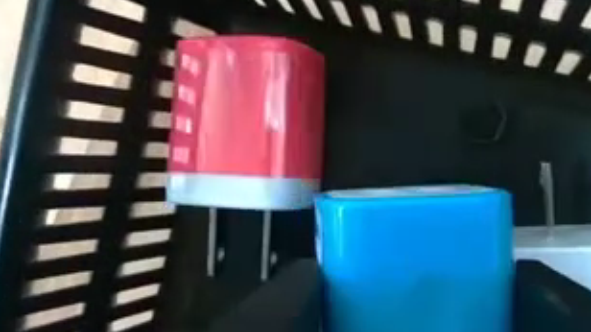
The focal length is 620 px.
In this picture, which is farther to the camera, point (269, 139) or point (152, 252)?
point (152, 252)

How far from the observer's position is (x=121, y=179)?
0.132 m

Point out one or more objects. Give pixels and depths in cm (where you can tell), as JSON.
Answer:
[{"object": "black tray", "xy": [87, 114]}, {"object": "blue charger", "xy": [409, 304], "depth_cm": 9.1}]

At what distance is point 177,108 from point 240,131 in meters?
0.015

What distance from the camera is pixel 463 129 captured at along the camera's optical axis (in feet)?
0.447

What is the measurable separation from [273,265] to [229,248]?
1.2 cm

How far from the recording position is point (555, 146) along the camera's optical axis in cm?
13.1

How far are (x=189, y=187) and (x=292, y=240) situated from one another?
0.037 m

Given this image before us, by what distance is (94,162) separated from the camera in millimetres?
125

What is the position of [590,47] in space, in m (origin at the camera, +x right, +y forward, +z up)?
(0.052, 0.104, 0.021)

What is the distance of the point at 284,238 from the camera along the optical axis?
151 mm

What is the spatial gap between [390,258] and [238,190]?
0.039 meters

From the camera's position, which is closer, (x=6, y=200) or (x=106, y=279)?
(x=6, y=200)

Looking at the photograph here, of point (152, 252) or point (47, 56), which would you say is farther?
point (152, 252)

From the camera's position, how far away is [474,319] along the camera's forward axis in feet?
0.297

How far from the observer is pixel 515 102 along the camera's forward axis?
0.133m

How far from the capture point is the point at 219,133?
0.396 feet

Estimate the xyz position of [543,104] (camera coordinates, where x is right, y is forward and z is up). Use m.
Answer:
(0.054, 0.131, 0.013)
